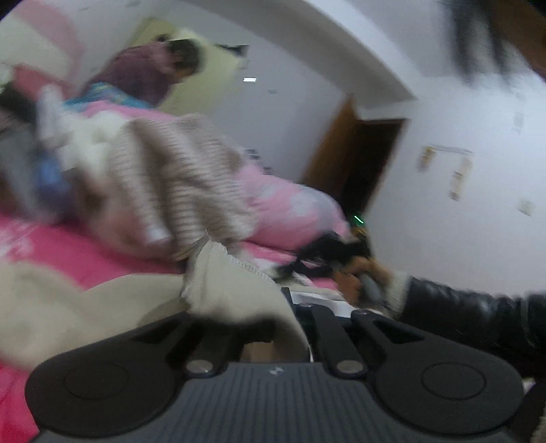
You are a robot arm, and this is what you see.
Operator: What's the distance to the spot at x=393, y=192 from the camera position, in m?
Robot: about 2.112 m
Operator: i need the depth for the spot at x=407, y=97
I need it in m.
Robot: about 2.266 m
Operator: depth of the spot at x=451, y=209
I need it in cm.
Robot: about 155.3 cm
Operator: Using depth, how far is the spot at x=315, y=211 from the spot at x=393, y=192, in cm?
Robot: about 148.1 cm
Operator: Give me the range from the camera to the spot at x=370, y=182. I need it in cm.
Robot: about 243.0 cm
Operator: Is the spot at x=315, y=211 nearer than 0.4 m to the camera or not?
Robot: no
